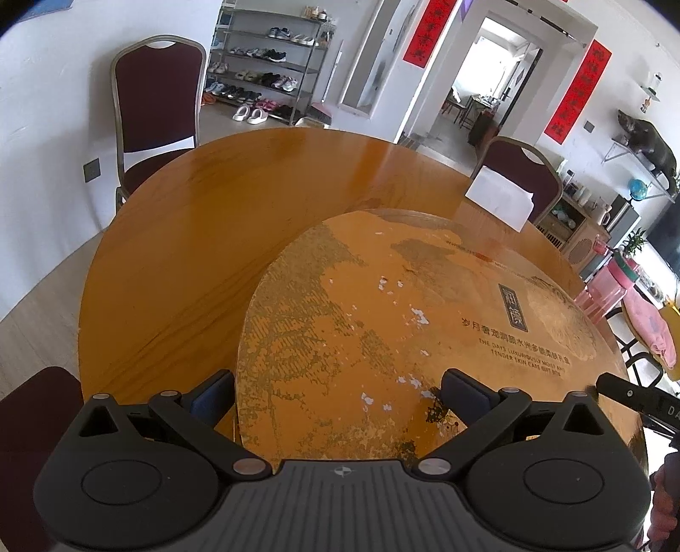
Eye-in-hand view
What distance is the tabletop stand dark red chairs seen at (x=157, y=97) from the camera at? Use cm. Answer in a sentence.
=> The tabletop stand dark red chairs seen at (x=157, y=97) sits 84.2 centimetres from the camera.
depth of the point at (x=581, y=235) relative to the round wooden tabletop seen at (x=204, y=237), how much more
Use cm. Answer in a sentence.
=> The extra depth of the point at (x=581, y=235) over the round wooden tabletop seen at (x=204, y=237) is 208.5 centimetres.
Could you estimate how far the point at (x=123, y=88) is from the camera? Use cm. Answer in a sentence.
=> The point at (x=123, y=88) appears at a camera distance of 69.8 centimetres.
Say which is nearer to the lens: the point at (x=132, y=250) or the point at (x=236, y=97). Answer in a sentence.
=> Of the point at (x=132, y=250) and the point at (x=236, y=97), nearest the camera position is the point at (x=132, y=250).
